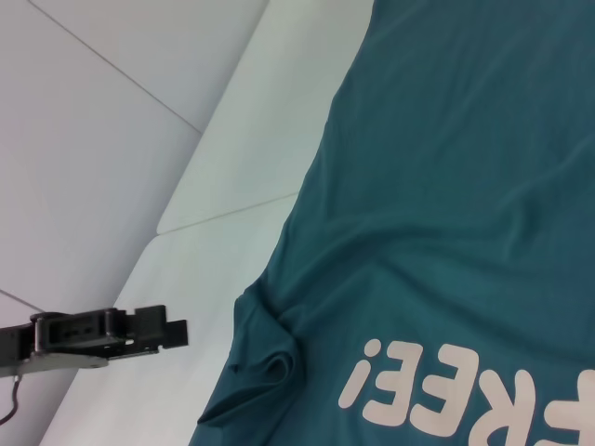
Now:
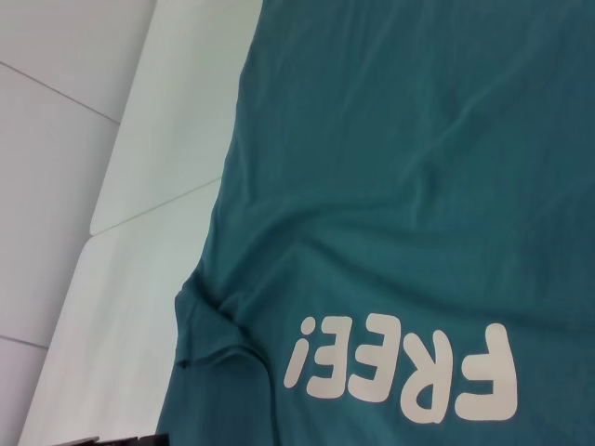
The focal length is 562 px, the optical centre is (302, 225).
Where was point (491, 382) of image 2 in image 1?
[577, 432]
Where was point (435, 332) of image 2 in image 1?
[518, 371]
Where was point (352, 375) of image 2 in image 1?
[416, 405]
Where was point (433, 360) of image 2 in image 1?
[512, 402]
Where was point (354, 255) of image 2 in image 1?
[433, 282]
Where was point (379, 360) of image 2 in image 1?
[449, 394]
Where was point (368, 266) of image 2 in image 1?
[448, 295]
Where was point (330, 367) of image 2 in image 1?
[392, 393]
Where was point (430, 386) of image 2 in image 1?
[505, 428]
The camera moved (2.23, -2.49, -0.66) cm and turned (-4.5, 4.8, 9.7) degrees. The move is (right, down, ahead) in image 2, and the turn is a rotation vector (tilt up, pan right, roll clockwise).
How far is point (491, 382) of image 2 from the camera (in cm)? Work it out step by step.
In image 1: (577, 432)
Lens distortion: small
Corrected for the turn = (577, 432) rotated by (4.5, -4.8, -9.7) degrees = (541, 335)
Disparity in x = 541 - 491 = 50 px
Pixels from centre = 541 - 302 = 239 px
Depth = (focal length * move right - pixels from centre * move ahead) / disparity = (562 * 2.23 - 239 * (-0.66)) / 50 = (1253.26 - (-157.74)) / 50 = 1411 / 50 = 28.2 cm
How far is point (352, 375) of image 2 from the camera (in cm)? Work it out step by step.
In image 1: (416, 405)
Lens distortion: small
Corrected for the turn = (416, 405) rotated by (4.5, -4.8, -9.7) degrees = (390, 338)
Disparity in x = 390 - 352 = 38 px
Pixels from centre = 390 - 302 = 88 px
Depth = (focal length * move right - pixels from centre * move ahead) / disparity = (562 * 2.23 - 88 * (-0.66)) / 38 = (1253.26 - (-58.08)) / 38 = 1311.34 / 38 = 34.5 cm
